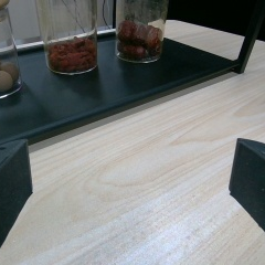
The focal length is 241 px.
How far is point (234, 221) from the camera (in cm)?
14.3
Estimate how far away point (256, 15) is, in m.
0.277
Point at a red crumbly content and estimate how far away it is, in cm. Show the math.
Pixel: (72, 52)
Edge pixels: (48, 55), (96, 55)
Apparent size = 96 - 48 = 48 px
True size ≈ 5.8 cm
Depth = focal length * true size / apparent size = 241 * 5.8 / 48 = 29.1 cm
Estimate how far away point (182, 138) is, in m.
0.206
